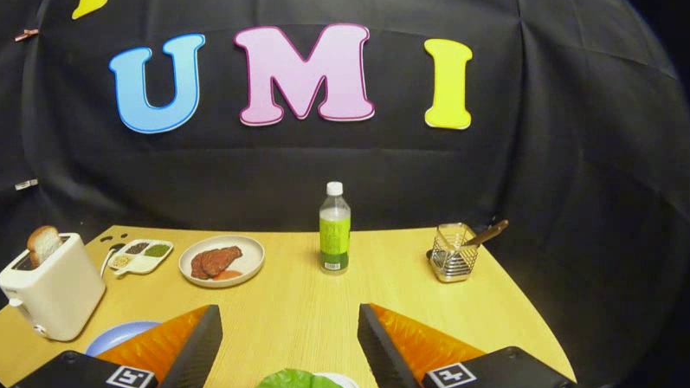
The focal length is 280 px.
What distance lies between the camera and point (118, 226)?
2.391 ft

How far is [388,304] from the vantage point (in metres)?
0.467

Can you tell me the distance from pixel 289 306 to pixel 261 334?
3.42 inches

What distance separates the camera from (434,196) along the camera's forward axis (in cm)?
83.5

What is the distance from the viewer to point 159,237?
0.676m

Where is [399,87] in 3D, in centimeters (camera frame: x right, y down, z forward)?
(15.6, -32.5, 70.6)

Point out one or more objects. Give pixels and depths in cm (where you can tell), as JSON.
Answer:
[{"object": "clear bottle", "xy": [334, 229]}, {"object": "bluish plate", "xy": [114, 336], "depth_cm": 28.4}, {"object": "round plate", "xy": [222, 261], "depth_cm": 56.3}, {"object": "white toaster", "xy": [55, 289]}, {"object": "wire holder", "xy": [453, 252]}, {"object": "small divided dish", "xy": [142, 255], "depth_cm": 55.2}]

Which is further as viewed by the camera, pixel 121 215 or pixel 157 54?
pixel 121 215

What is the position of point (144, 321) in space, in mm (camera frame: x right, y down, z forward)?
(-314, 244, 330)

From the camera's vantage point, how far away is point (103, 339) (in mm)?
262

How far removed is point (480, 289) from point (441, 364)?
19.39 inches

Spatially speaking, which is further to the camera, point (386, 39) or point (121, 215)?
point (121, 215)

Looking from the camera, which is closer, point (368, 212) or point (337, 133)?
point (337, 133)

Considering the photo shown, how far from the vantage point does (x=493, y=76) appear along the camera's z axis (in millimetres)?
722

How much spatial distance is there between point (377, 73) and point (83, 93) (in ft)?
3.093

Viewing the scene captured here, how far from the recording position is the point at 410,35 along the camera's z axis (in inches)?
25.80

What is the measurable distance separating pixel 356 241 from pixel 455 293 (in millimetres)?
296

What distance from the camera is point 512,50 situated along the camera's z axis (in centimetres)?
69.1
